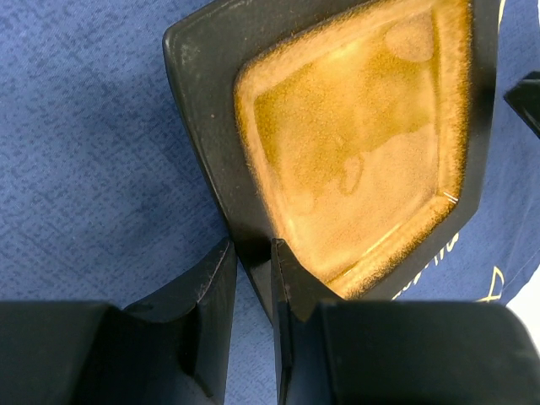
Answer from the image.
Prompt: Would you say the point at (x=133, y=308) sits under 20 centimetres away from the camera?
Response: yes

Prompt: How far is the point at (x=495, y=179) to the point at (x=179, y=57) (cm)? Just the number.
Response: 29.5

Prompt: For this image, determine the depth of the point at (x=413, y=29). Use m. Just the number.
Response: 0.175

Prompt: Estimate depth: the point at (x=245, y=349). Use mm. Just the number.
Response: 190

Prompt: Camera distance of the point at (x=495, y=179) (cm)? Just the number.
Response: 28.8

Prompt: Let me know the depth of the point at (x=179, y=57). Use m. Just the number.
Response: 0.105

